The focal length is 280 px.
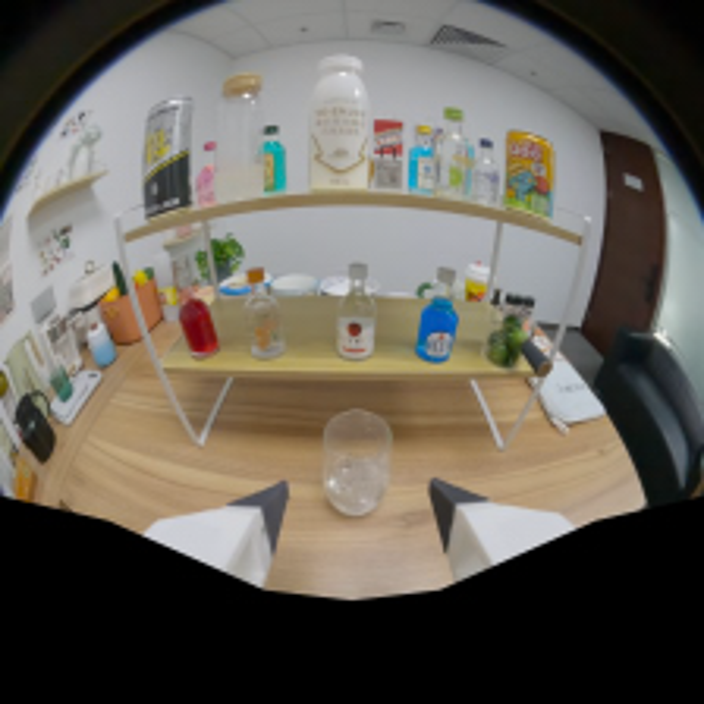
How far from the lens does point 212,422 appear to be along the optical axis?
409 mm

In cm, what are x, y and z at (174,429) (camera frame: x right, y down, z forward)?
(-30.7, 13.0, 39.0)

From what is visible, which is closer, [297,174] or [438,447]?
[438,447]

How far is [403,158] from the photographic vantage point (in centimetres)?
155.5

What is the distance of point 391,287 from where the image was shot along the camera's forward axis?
6.932ft

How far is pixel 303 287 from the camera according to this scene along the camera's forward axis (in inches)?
28.04

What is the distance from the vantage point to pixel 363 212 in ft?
5.876

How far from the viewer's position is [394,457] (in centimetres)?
37.0

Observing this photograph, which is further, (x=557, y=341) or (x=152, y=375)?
(x=152, y=375)

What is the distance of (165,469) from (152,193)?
1.236ft

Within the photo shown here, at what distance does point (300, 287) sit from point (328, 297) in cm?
30.5

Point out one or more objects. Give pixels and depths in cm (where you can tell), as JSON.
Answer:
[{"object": "dark chair", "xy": [661, 413]}, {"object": "white side rack", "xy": [55, 315]}, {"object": "blue-liquid bottle", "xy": [438, 325], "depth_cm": 26.3}, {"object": "box", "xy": [168, 155]}, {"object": "red label", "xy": [356, 319], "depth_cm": 26.1}, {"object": "red-liquid bottle", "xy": [196, 315], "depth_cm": 26.1}]

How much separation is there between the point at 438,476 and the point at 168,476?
1.299 feet

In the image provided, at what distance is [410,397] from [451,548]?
0.391 meters

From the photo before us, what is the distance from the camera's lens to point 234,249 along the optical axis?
1321mm

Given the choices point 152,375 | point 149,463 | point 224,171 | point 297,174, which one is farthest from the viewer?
point 297,174

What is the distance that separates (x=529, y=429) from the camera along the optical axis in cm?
39.6

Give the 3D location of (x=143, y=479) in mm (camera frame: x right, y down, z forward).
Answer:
(-325, 195, 296)
